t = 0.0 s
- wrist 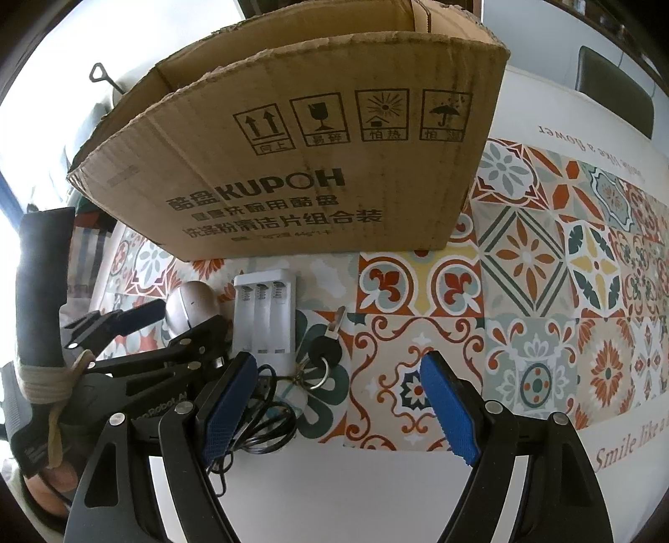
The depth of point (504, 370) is 0.143 meters.
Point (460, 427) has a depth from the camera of 0.069 meters.
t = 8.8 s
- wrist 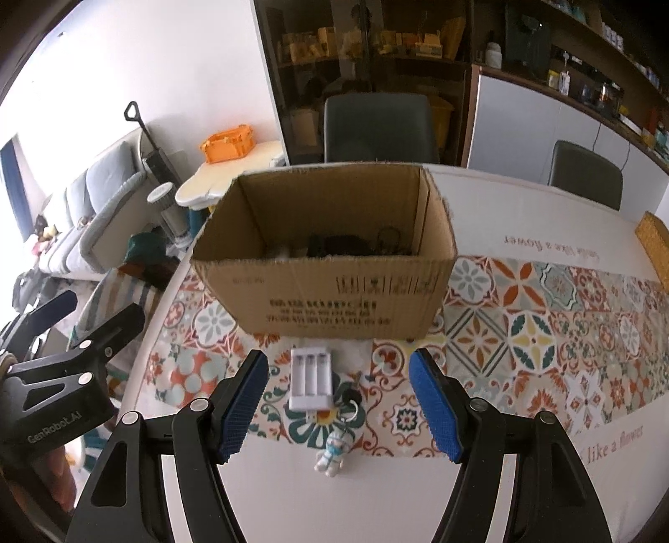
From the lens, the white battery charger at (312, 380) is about 0.278 meters away.
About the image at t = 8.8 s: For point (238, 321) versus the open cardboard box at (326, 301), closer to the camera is the open cardboard box at (326, 301).
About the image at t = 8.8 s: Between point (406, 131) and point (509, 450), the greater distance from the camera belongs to point (406, 131).
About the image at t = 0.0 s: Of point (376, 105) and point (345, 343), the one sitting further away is point (345, 343).
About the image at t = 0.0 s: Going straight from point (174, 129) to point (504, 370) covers 0.225 meters.
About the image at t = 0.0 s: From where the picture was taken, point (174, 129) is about 0.071 meters away.
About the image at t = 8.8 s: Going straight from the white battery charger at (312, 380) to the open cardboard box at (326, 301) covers 0.104 meters.
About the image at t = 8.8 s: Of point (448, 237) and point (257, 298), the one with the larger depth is point (257, 298).
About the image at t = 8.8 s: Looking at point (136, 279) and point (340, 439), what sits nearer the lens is point (340, 439).
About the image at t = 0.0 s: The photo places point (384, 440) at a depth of 0.144 meters.
